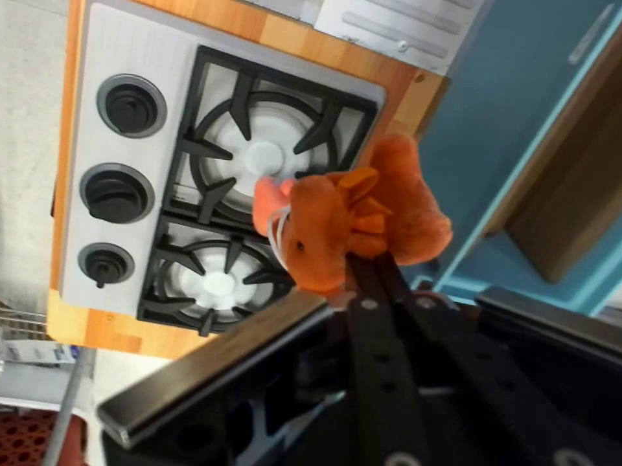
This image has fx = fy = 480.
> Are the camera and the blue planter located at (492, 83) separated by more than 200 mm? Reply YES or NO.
YES.
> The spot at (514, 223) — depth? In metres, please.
I'd estimate 0.339 m.
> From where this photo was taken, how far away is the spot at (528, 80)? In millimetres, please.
The depth is 233 mm.
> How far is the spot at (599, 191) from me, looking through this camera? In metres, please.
That's 0.288 m.
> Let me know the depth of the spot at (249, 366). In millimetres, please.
Estimated at 100 mm.
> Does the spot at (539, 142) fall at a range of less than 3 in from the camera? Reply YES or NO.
NO.
